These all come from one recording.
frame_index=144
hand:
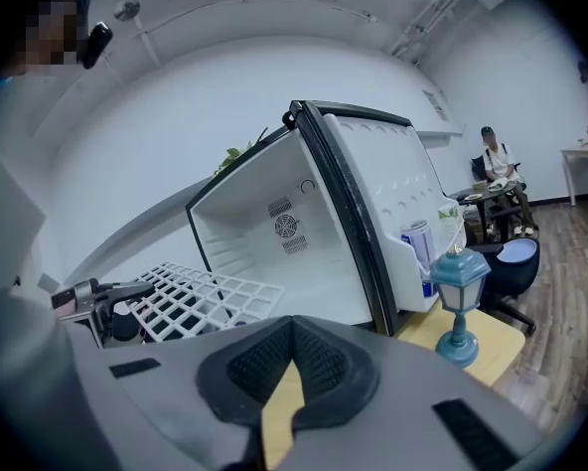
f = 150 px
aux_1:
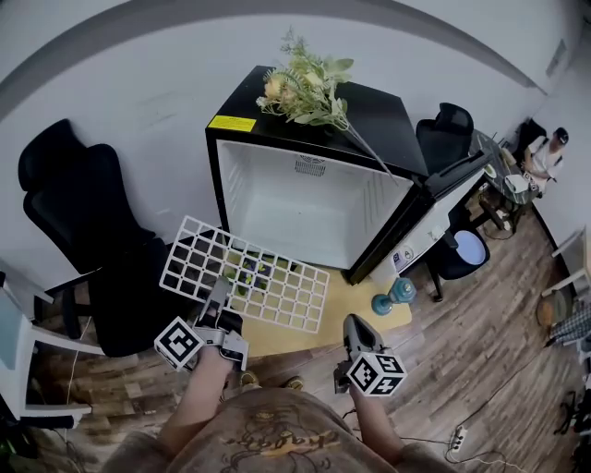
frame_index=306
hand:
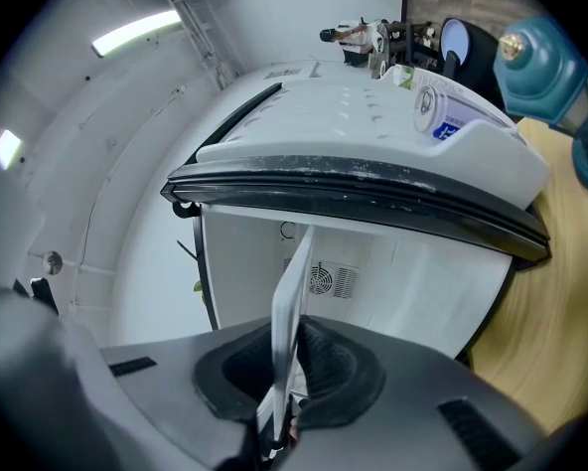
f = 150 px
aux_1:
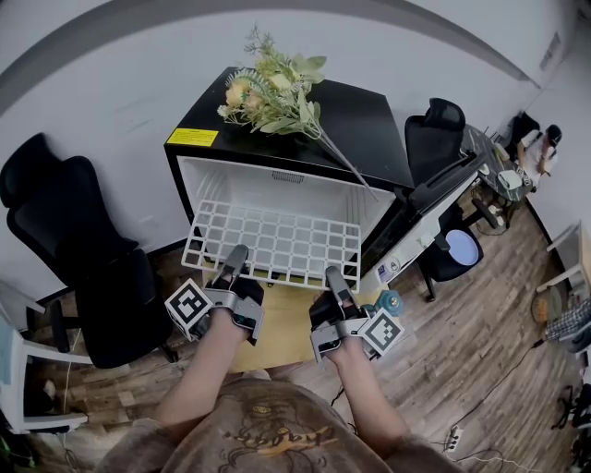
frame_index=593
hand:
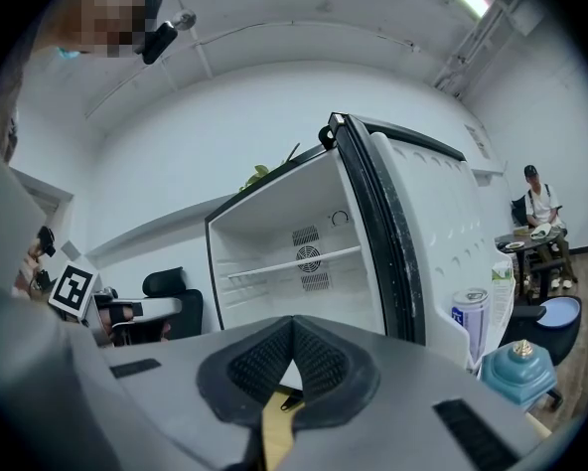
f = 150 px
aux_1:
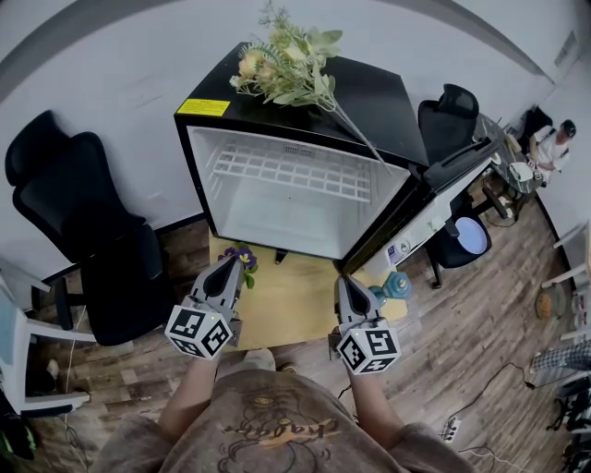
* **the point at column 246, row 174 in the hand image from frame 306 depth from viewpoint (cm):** 11
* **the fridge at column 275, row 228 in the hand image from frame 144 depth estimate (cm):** 52
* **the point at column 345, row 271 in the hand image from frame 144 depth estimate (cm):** 45
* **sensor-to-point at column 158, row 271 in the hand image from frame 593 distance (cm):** 82
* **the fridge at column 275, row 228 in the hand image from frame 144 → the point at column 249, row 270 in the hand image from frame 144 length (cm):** 18
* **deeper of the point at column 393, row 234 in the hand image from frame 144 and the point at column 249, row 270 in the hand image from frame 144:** point at column 249, row 270 in the hand image from frame 144
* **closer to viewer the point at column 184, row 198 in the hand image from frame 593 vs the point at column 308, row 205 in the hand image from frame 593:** point at column 308, row 205 in the hand image from frame 593
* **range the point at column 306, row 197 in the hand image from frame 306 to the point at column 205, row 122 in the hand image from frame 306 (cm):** 221
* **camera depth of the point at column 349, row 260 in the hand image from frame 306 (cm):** 34
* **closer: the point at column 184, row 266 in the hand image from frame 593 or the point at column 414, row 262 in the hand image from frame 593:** point at column 414, row 262 in the hand image from frame 593
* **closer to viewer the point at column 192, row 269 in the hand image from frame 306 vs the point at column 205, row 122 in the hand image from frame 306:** point at column 192, row 269 in the hand image from frame 306
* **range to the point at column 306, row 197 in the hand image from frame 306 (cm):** 10
